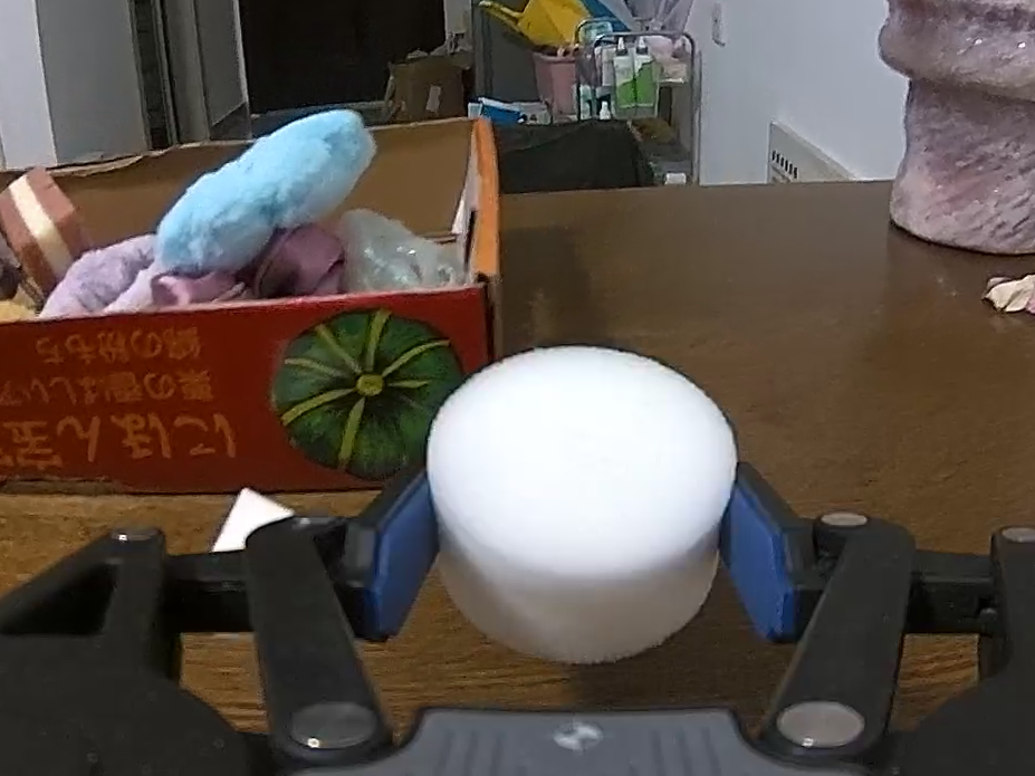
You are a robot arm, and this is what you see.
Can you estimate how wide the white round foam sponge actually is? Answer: approx. 47 millimeters
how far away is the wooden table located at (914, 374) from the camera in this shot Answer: approx. 324 millimeters
